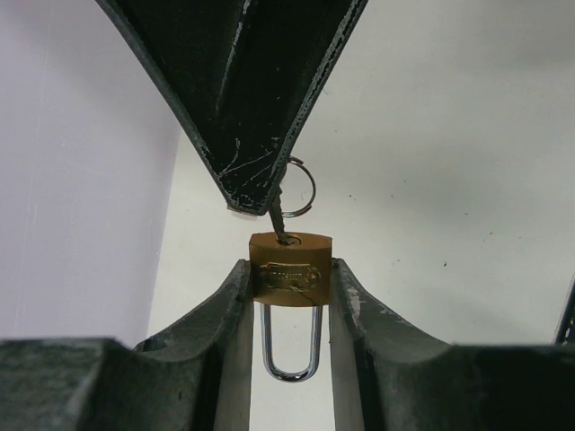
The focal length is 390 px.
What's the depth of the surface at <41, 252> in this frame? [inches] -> Roughly 28.1 in.
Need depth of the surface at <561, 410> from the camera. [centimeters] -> 2.9 cm or so.
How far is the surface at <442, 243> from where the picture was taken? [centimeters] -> I'd say 35.7 cm.
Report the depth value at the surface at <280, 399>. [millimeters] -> Its depth is about 513 mm.
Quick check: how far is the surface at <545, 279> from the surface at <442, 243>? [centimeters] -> Close to 8.8 cm.
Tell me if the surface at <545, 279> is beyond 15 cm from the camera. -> yes
